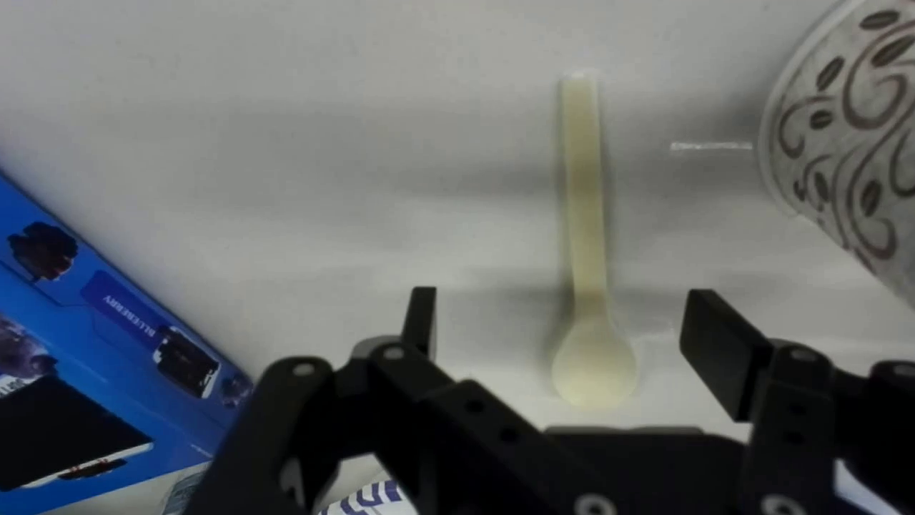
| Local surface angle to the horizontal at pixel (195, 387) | 90 deg |
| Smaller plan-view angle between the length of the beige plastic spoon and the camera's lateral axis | 73 deg |
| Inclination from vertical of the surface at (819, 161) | 5 deg |
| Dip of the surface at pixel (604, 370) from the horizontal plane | 2 deg |
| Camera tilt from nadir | 39 deg |
